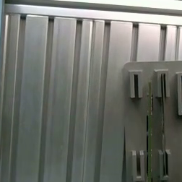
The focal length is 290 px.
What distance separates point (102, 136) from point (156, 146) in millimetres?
77

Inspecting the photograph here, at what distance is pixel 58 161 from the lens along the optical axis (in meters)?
0.409

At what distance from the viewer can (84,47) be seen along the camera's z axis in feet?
1.334

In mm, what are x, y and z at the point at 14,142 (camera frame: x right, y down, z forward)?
(-106, 73, 417)

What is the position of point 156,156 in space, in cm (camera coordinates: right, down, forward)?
(9.2, 9.1, 38.7)

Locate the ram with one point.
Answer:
[150, 135]

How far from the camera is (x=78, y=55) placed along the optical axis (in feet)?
1.340

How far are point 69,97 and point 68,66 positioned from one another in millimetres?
45

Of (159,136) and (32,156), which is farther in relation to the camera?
(32,156)

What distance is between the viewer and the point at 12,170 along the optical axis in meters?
0.418

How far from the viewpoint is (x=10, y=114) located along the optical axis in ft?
1.372

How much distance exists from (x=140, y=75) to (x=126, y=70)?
0.027m

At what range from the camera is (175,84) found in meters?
0.384

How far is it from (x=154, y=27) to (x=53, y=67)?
15.3 centimetres

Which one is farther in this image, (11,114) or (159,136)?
(11,114)

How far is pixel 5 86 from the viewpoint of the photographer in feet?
1.376

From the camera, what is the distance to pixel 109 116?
0.401 metres
